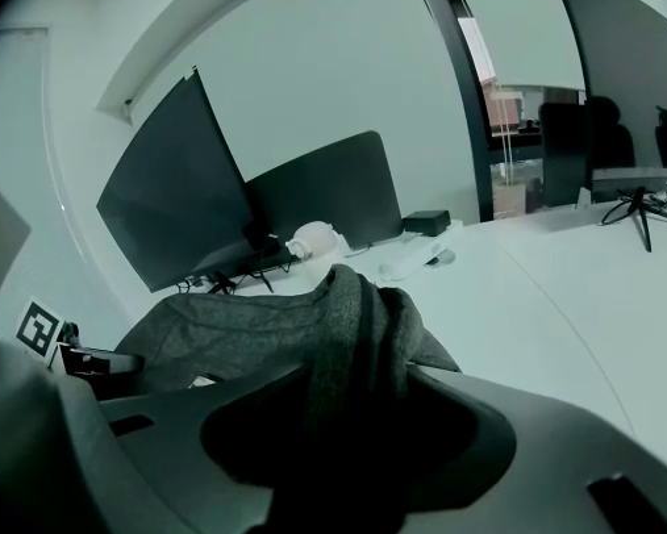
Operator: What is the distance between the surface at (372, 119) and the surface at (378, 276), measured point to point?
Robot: The distance is about 449 mm.
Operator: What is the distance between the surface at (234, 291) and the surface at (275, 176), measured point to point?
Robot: The distance is about 340 mm.
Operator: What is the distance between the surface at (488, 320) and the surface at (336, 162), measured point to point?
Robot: The distance is about 381 mm.
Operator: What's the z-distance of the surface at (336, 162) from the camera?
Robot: 381 mm, roughly.
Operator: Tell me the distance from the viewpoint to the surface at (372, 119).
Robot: It's about 474 mm away.
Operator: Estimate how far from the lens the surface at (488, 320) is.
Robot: 180 mm.
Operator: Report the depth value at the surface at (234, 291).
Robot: That's 558 mm.
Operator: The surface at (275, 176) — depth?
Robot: Its depth is about 425 mm.
